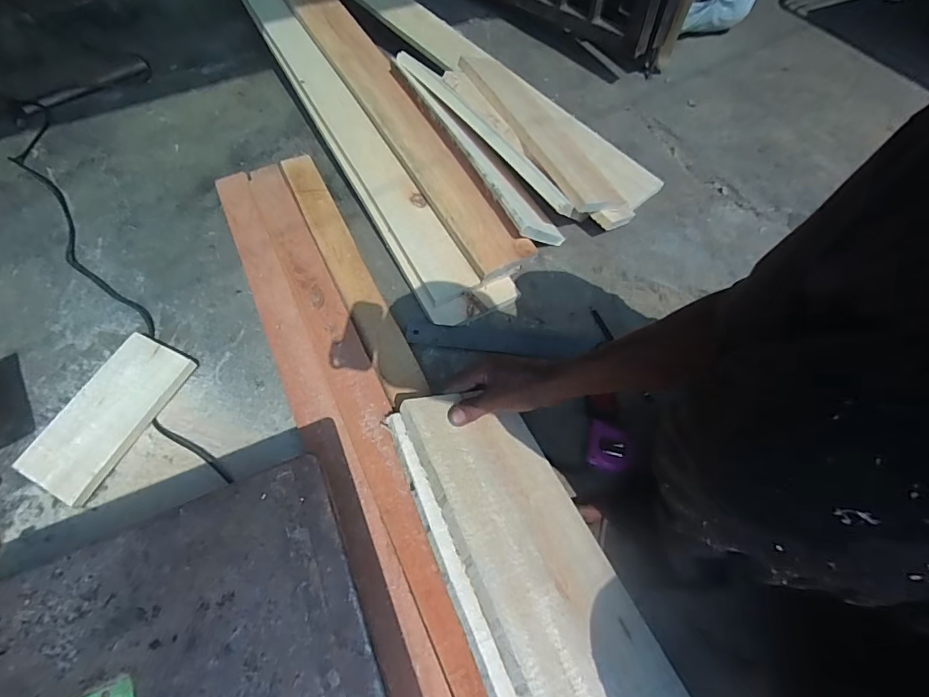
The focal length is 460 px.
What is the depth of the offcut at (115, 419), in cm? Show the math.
Edges: (166, 345), (44, 491)
Physical size ≈ 27.1 cm
Size in pixels = √((166 − 44)² + (491 − 345)²) = 190 px
Distance = focal length × physical size ÷ size in pixels = 460 × 27.1 ÷ 190 = 65.6 cm
